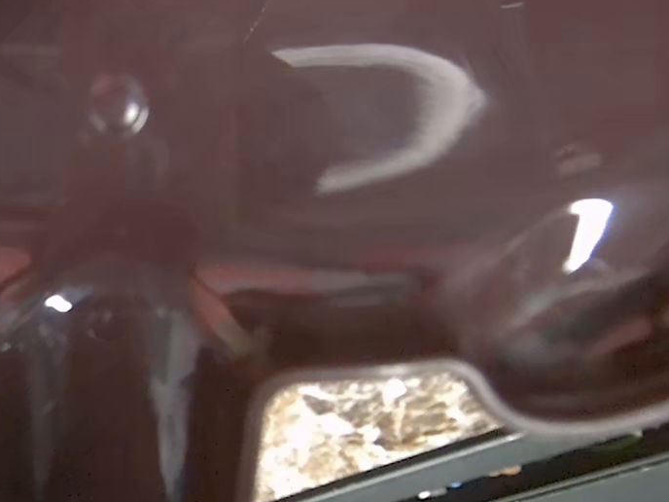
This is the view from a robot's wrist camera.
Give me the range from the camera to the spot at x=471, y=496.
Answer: 16.4 cm.
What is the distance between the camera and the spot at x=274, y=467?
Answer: 15.4 cm.
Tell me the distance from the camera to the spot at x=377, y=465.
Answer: 15.6 cm.
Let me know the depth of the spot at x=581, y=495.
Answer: 16.5 cm.
